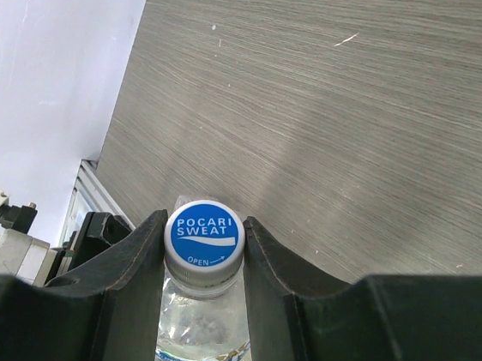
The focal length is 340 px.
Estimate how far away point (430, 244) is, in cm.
27.0
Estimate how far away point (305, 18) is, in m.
0.366
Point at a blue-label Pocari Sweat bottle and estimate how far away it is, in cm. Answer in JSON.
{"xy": [202, 328], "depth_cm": 15.3}
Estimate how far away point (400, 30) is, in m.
0.296
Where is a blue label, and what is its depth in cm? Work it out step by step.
Pixel: (204, 230)
Endpoints: (171, 235), (238, 235)
Span in the image = 238 - 171 = 67 px
True span ≈ 2.5 cm
Depth = focal length × true span / span in the image = 340 × 2.5 / 67 = 12.7 cm
